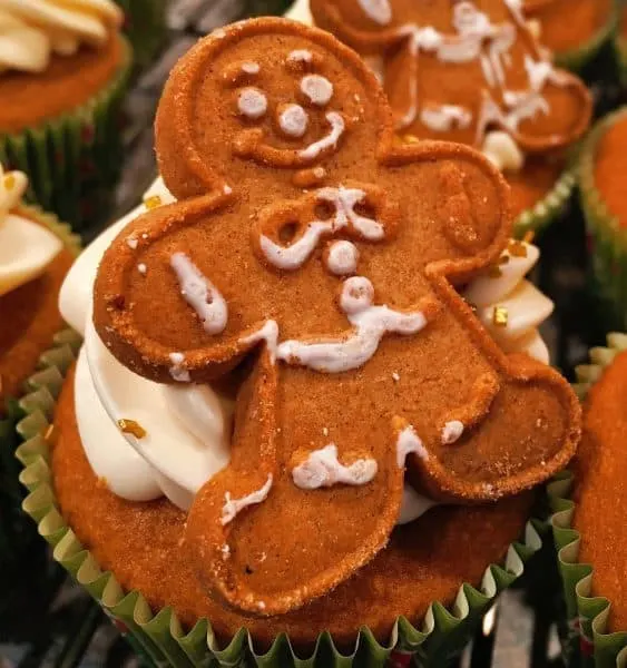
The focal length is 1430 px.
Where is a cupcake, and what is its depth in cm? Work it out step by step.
Pixel: (322, 380)
Edge pixels: (291, 665), (309, 28)
Span in pixels = √((309 - 291)² + (665 - 28)²) = 637 px
True span ≈ 7.8 cm
Distance from the camera = focal length · true span / span in pixels = 1430 · 7.8 / 637 = 17.5 cm
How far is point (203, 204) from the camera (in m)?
0.169
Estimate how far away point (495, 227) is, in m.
0.184
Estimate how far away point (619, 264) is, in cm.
24.0
